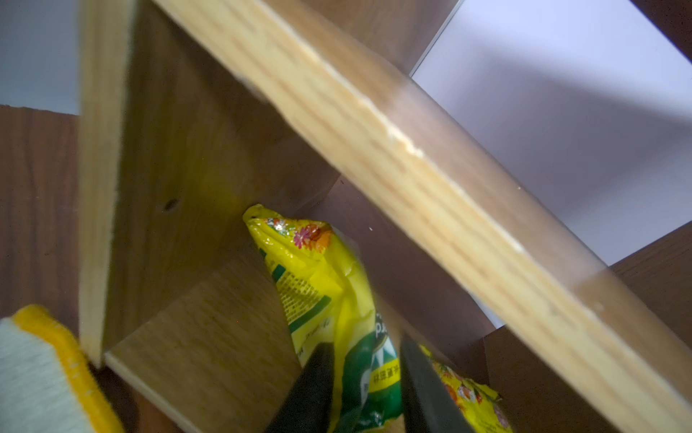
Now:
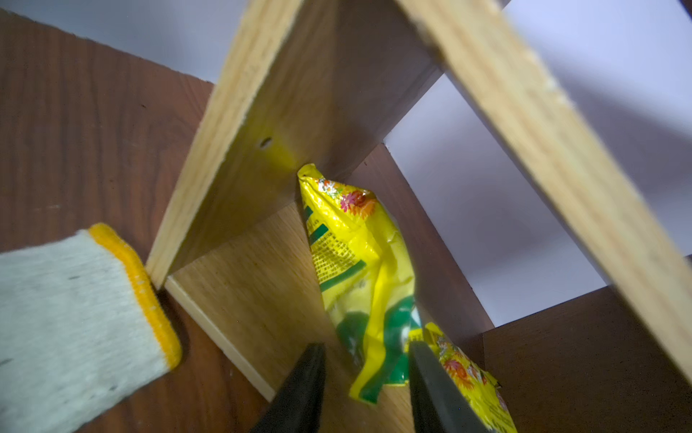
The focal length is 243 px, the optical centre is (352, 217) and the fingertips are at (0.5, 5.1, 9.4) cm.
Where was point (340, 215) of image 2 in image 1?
[295, 253]
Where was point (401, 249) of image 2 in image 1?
[360, 281]
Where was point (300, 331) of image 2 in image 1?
[266, 383]
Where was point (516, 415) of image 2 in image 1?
[522, 426]
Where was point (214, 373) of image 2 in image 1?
out of view
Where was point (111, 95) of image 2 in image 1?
[49, 161]
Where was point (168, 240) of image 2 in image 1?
[91, 319]
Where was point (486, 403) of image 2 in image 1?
[482, 426]
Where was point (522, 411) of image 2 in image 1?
[529, 420]
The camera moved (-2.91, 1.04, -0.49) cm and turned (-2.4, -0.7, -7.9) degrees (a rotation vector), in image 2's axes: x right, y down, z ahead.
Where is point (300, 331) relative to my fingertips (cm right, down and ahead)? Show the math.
Same point in image 1: (266, 383)
Lens distortion: small
Without the rotation = (266, 383) rotated by (2.4, 0.7, 7.9) degrees = (251, 355)
Parallax in x = 251 - 300 = -49 px
Pixels from centre = 251 - 352 = -101 px
Depth = (focal length × move right - pixels from centre × move ahead) / parallax = (243 × (-2.91) - (-101) × (-0.49)) / (-49) = (-707.13 - 49.49) / (-49) = -756.62 / (-49) = 15.4 cm
Right of the camera ≈ -3.3 cm
Down from the camera ≈ 6.8 cm
Offset = (right, down, depth) - fingertips = (-3.3, 6.8, 15.4) - (0.5, 5.1, 9.4) = (-3.8, 1.7, 6.0) cm
Between the fingers? no
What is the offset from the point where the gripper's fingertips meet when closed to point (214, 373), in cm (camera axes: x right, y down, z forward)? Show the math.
Same point in image 1: out of view, so can't triangulate
Depth by eye ≈ 13.4 cm
Right of the camera ≈ -7.7 cm
Down from the camera ≈ 8.1 cm
Offset = (right, down, depth) - fingertips = (-7.7, 8.1, 13.4) - (0.5, 5.1, 9.4) = (-8.2, 3.0, 4.0) cm
Between the fingers? no
